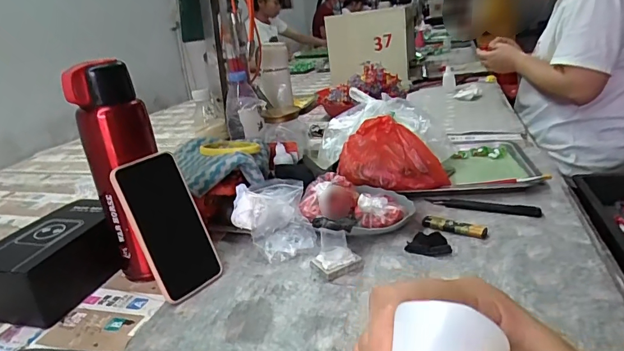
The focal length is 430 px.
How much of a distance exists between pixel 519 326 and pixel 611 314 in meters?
0.30

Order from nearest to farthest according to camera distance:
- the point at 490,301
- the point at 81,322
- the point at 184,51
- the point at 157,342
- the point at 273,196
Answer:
1. the point at 490,301
2. the point at 157,342
3. the point at 81,322
4. the point at 273,196
5. the point at 184,51

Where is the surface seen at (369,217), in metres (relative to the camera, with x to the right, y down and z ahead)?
(0.076, 0.056, 0.575)

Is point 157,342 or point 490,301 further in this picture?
point 157,342

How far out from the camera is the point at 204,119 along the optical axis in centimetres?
77.8

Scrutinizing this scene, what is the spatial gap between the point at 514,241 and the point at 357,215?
0.653 ft

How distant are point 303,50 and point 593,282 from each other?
2.46m

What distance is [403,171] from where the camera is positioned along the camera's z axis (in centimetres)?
63.5

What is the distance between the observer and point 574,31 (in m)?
0.94

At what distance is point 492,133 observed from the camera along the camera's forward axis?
90.1 centimetres

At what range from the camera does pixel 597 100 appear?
3.241 ft

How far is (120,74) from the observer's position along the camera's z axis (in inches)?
19.14

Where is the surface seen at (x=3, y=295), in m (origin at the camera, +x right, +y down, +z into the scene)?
(-0.333, 0.130, 0.466)

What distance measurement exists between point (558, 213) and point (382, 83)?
63.4 cm

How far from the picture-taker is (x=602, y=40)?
3.009 ft

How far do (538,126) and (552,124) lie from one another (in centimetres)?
3.4

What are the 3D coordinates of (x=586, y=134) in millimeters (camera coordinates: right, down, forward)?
(661, -98, 1043)

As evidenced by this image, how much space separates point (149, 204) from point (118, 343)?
147 mm

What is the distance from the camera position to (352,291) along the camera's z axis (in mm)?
463

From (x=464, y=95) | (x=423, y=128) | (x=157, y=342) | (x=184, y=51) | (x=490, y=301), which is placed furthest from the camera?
(x=184, y=51)

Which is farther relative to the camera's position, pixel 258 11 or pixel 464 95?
pixel 258 11

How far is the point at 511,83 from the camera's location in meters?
1.94

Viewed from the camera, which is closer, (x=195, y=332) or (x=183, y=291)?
(x=195, y=332)
